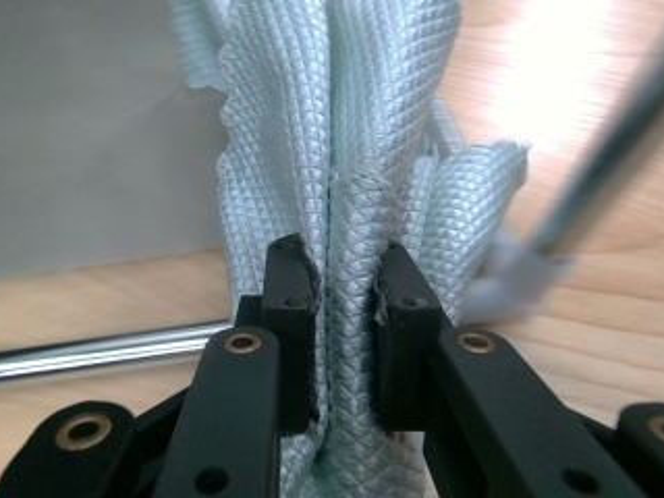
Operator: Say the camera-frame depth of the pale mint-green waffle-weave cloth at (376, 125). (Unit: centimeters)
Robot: 8.3
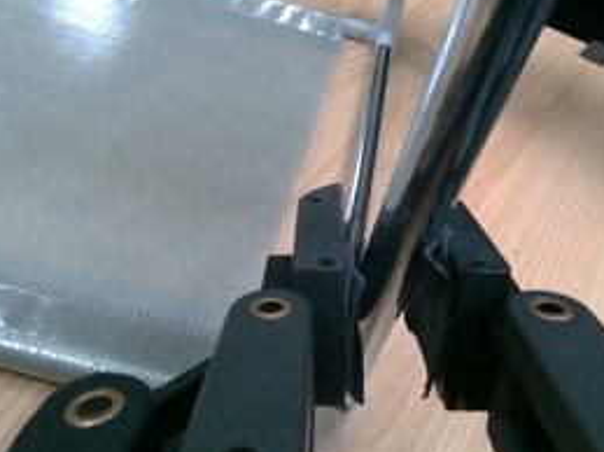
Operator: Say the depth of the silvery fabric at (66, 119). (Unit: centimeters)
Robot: 20.6
